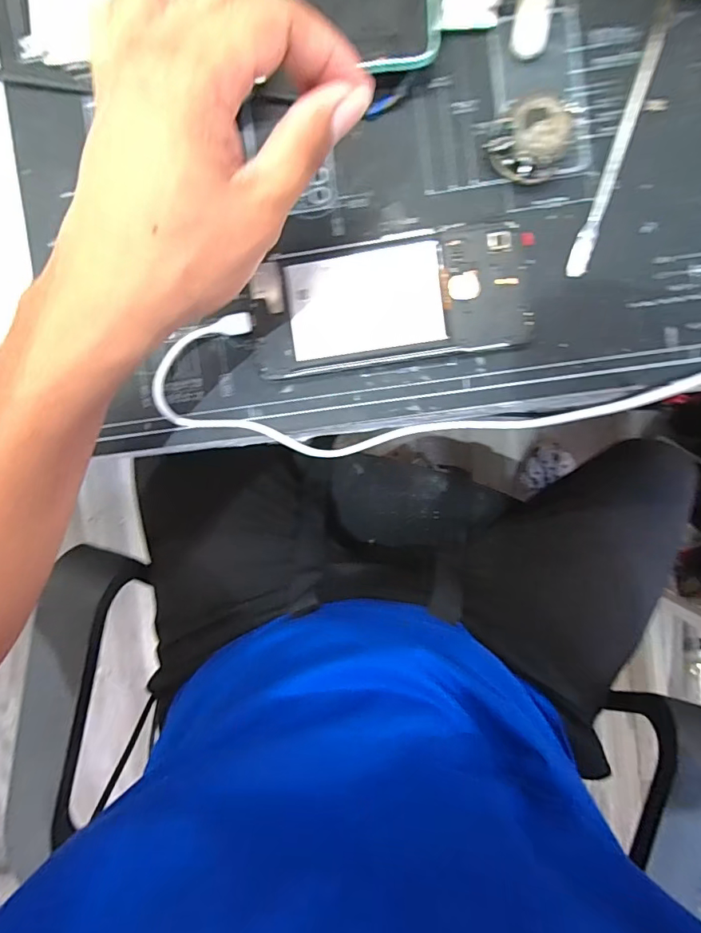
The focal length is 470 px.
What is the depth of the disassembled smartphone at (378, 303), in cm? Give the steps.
Edge pixels: (258, 344), (531, 306)
Actual size across the view ≈ 15.9 cm
Size in the image = √((531 − 258)² + (344 − 306)²) = 276 px
Depth = focal length × actual size ÷ size in the image = 470 × 15.9 ÷ 276 = 27.1 cm
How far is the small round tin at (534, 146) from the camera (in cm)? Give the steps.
Edge pixels: (483, 144), (572, 143)
Actual size across the view ≈ 4.8 cm
Size in the image = √((572 − 483)² + (144 − 143)²) = 89 px
Depth = focal length × actual size ÷ size in the image = 470 × 4.8 ÷ 89 = 25.3 cm
